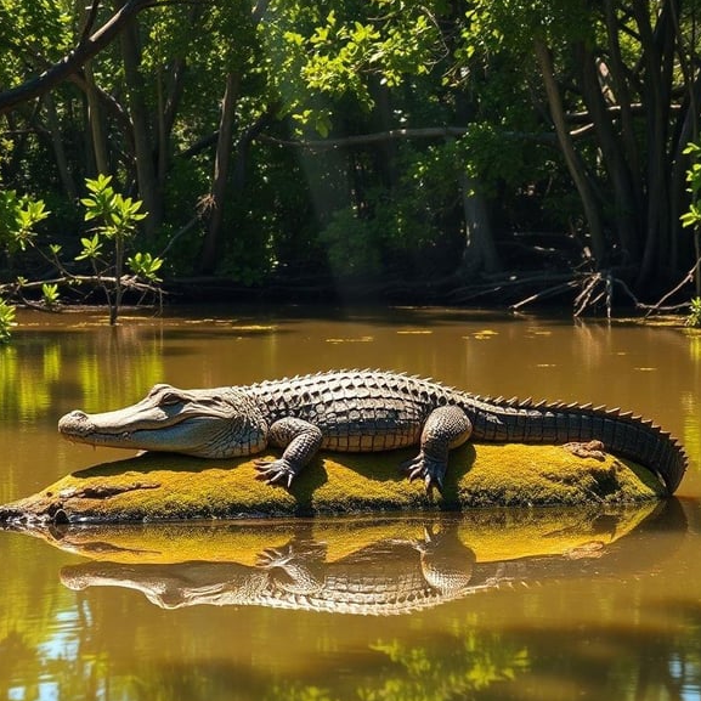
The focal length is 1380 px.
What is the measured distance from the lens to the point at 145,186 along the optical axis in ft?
91.0

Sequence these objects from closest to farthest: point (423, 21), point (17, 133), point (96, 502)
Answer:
point (96, 502) → point (423, 21) → point (17, 133)

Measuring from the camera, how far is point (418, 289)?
89.4 ft

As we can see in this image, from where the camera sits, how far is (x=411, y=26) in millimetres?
21089

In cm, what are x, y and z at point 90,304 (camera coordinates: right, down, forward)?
(-478, -85, 2542)

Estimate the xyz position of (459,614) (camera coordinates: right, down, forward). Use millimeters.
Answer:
(439, 1057, 5535)

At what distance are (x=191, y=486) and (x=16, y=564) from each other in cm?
121

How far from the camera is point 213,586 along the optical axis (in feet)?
19.5

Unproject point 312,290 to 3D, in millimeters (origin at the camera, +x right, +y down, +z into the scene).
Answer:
(-767, -1212, 28172)

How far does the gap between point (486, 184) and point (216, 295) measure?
6.25 m

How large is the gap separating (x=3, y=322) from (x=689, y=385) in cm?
852

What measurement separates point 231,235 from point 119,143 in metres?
8.53

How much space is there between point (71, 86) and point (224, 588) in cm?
2900

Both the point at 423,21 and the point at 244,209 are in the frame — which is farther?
the point at 244,209

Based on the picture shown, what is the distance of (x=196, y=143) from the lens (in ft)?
102

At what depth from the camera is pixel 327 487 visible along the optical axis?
730 cm

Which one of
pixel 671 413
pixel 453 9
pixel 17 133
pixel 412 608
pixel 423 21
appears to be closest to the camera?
pixel 412 608

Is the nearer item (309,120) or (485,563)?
(485,563)

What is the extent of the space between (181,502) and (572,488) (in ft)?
6.83

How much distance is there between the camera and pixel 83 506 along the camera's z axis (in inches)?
277

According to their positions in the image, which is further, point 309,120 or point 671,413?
point 309,120

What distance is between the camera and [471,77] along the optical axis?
84.2 feet

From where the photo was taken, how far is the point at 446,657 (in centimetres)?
495
